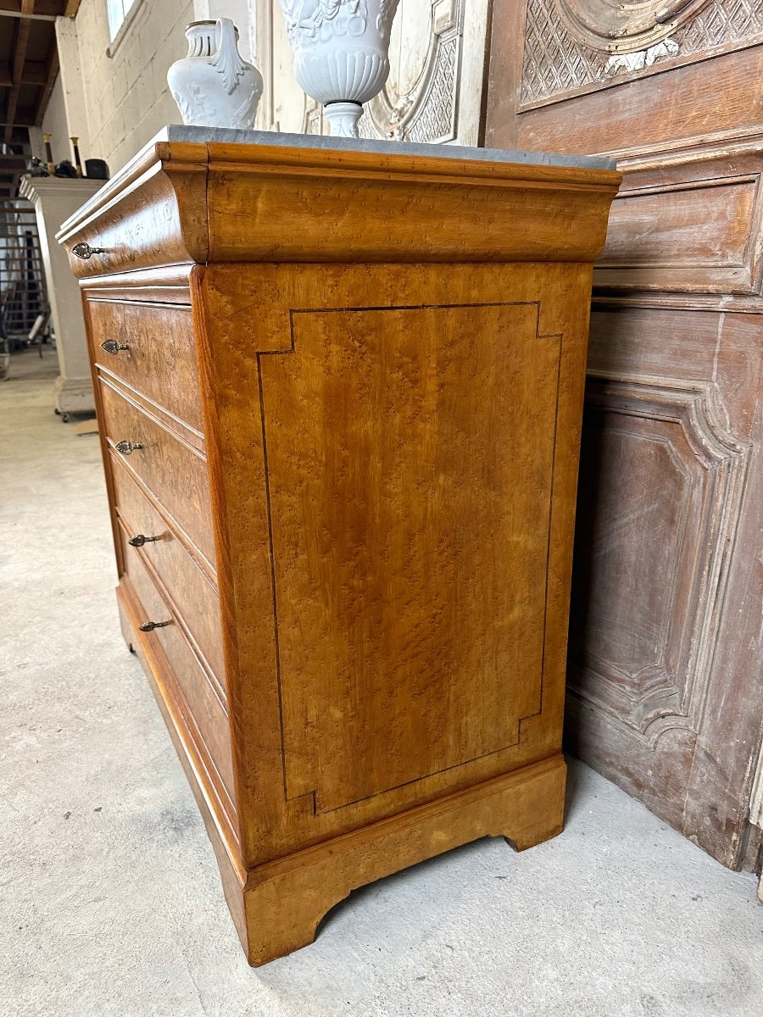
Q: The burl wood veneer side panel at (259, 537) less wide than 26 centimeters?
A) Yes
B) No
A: B) No
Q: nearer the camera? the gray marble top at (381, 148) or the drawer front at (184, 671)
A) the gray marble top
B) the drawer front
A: A) the gray marble top
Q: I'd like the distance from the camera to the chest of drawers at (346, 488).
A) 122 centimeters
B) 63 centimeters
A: A) 122 centimeters
